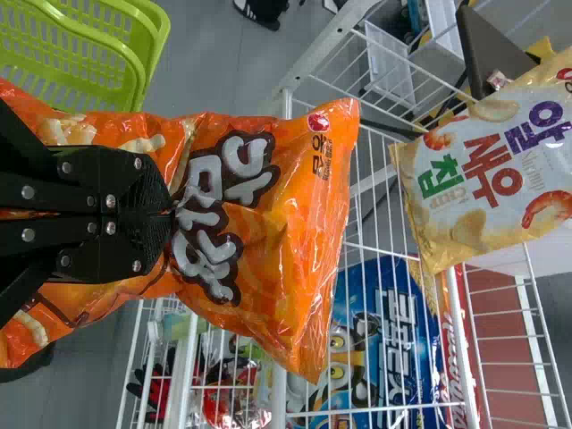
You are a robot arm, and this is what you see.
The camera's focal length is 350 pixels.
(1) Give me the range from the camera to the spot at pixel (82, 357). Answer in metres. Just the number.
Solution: 1.003
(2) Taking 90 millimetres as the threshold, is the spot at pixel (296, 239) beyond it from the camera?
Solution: Yep.
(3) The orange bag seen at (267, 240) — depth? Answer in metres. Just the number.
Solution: 0.171
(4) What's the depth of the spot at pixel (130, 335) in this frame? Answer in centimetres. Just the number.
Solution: 108.3
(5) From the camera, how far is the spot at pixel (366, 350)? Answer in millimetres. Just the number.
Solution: 449
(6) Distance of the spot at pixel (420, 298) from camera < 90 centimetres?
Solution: Yep.
